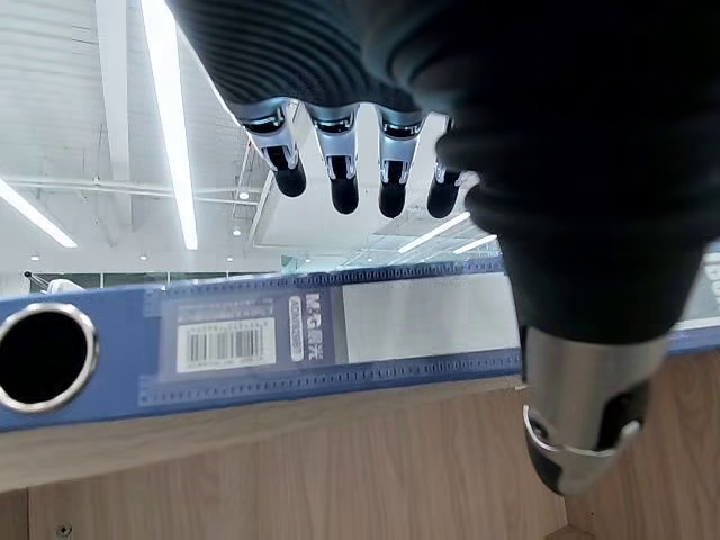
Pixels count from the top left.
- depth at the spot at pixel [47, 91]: 1778 millimetres
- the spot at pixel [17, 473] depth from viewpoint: 100 millimetres
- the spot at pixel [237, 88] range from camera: 79 millimetres
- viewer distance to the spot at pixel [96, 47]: 1614 millimetres
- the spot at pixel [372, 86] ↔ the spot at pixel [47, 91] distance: 2541 millimetres
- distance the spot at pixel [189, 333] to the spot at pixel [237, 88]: 66 millimetres
